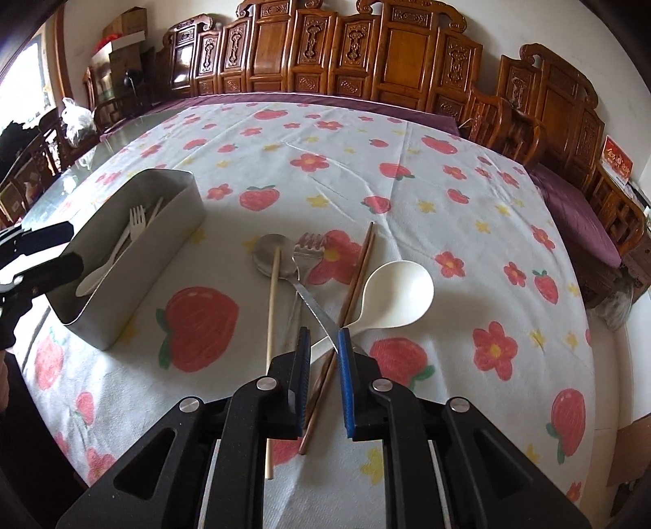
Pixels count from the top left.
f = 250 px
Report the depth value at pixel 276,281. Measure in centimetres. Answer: 21.3 centimetres
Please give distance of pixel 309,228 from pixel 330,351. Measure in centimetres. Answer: 13.2 centimetres
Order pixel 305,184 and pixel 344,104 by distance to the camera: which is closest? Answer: Pixel 305,184
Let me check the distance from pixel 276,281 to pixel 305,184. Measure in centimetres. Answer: 15.2 centimetres
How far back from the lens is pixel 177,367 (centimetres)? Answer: 16.4 centimetres
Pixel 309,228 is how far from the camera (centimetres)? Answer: 25.6 centimetres
